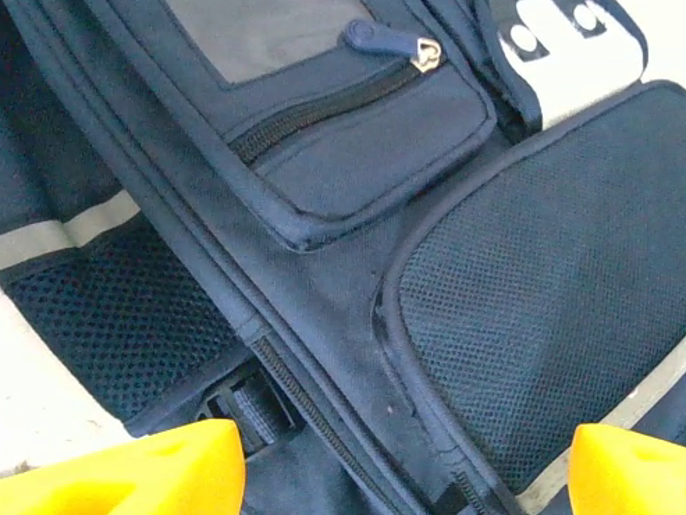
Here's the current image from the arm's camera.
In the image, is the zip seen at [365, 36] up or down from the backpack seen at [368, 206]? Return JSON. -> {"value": "up"}
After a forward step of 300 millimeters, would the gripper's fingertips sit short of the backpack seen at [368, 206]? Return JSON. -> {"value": false}
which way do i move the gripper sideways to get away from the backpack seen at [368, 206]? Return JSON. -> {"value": "right"}
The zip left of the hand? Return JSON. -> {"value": true}
